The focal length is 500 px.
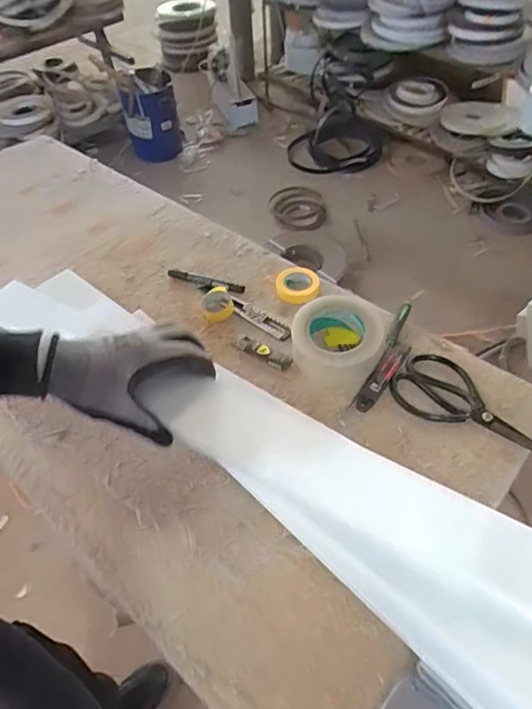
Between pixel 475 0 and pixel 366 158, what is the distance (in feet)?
2.460

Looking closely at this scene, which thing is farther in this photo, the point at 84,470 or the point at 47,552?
the point at 47,552

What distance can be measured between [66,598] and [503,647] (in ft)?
4.486

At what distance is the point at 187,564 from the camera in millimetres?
518

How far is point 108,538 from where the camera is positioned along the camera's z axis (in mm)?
542

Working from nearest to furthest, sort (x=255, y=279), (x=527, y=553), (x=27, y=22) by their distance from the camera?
(x=527, y=553) < (x=255, y=279) < (x=27, y=22)

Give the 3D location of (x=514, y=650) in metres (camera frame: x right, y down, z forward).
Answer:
(0.202, 0.241, 0.406)

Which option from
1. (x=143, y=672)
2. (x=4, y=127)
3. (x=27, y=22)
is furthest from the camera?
(x=4, y=127)

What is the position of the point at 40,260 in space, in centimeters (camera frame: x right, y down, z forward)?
(-39.8, -16.7, 88.0)

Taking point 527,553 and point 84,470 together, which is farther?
point 84,470

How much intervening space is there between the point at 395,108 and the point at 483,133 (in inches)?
17.73

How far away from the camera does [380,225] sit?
7.540ft

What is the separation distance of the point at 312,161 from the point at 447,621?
238.6 cm

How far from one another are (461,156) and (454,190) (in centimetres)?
19.2

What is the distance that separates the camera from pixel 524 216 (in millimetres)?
2170

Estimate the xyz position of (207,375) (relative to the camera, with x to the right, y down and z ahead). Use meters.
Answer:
(-0.060, 0.021, 0.510)

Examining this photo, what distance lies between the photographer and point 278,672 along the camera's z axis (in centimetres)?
44.9

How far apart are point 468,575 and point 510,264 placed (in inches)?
75.44

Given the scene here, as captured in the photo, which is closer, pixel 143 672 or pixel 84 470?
pixel 84 470

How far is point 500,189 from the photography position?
2.210 metres

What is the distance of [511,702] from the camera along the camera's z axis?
396 millimetres

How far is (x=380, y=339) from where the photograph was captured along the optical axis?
63.8 centimetres

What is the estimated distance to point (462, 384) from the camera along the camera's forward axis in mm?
634
